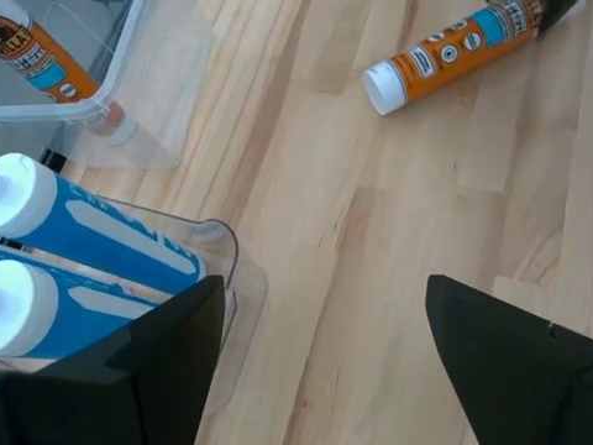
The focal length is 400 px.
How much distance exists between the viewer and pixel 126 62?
346 mm

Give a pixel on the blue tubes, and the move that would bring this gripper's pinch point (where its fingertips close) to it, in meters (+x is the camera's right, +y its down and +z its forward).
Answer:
(79, 235), offset (-0.146, -0.012, 0.141)

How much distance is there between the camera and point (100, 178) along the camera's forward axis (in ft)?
1.636

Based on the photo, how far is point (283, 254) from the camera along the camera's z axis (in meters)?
0.404

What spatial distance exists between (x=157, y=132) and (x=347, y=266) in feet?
0.812

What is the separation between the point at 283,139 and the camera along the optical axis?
0.452 meters

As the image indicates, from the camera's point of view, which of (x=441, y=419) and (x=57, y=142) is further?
(x=57, y=142)

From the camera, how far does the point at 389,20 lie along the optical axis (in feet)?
1.561

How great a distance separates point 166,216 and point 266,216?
120 mm

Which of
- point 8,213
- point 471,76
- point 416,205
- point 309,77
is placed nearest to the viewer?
point 8,213

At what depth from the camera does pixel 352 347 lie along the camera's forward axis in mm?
356

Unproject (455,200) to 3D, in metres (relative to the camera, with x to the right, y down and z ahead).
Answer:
(0.151, -0.020, 0.380)

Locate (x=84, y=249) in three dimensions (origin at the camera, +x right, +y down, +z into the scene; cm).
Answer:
(-14.0, 1.8, 26.1)

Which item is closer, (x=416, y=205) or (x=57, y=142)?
(x=416, y=205)

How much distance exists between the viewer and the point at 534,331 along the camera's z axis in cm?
7.1

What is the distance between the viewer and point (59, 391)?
4.2cm

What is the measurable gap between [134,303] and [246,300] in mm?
136

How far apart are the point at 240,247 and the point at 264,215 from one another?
43mm
